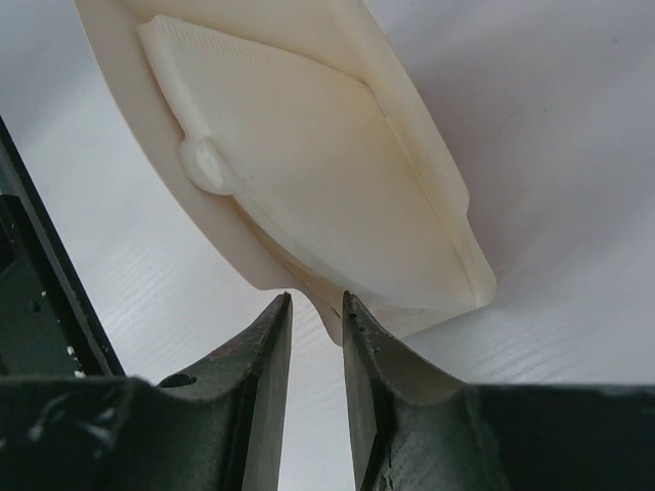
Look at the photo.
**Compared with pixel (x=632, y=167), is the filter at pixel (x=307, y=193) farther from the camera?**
no

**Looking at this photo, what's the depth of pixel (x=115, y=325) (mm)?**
255

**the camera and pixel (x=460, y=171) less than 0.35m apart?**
yes

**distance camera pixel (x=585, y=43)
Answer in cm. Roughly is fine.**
17

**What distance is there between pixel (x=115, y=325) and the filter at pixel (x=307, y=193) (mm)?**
196

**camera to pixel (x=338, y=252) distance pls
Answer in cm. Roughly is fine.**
13

